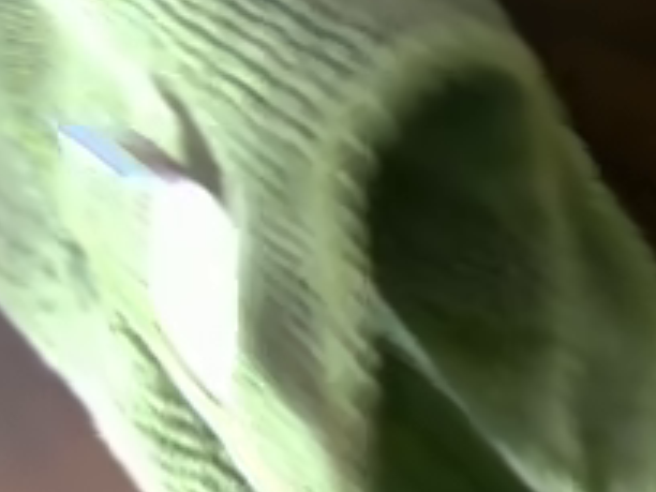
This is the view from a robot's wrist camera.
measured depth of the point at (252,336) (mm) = 102
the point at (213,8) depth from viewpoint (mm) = 111
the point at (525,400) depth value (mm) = 110
